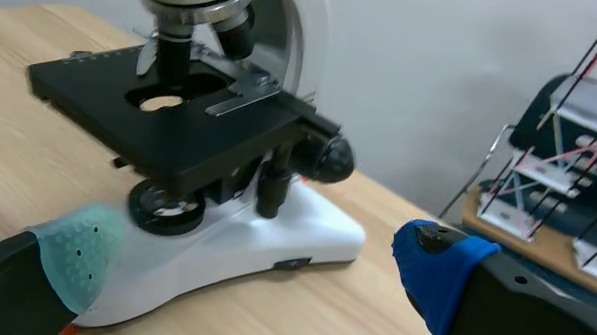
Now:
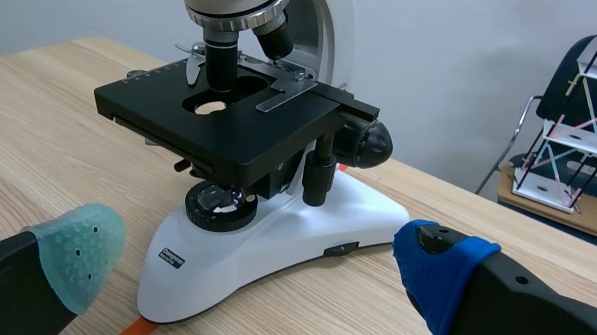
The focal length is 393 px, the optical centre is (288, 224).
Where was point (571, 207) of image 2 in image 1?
[529, 238]
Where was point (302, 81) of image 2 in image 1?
[264, 86]
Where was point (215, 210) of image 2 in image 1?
[157, 212]
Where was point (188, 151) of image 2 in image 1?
[124, 151]
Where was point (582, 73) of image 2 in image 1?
[553, 110]
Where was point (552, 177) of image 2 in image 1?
[515, 206]
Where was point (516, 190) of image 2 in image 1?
[480, 215]
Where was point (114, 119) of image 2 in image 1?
[48, 103]
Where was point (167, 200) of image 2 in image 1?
[116, 190]
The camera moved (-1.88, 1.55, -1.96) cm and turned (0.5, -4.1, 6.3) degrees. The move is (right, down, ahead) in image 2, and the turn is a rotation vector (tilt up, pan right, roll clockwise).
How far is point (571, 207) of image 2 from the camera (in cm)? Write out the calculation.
Same point in image 1: (529, 238)
Lens distortion: small
With the camera's turn undone = (529, 238) rotated by (-0.5, 4.1, -6.3) degrees = (570, 213)
Parallax in y = 213 - 207 = 6 px, too small to triangulate
Depth by eye: about 105.0 cm
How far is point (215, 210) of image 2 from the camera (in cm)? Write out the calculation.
Same point in image 1: (157, 212)
Lens distortion: small
With the camera's turn undone = (157, 212) rotated by (-0.5, 4.1, -6.3) degrees = (187, 228)
Parallax in x = 187 - 215 = -28 px
Pixels from centre = 187 - 288 = -101 px
Depth = (focal length * move right - pixels from centre * move ahead) / parallax = (393 * (-1.88) - (-101) * (-1.96)) / (-28) = (-738.84 - 197.96) / (-28) = -936.8 / (-28) = 33.5 cm
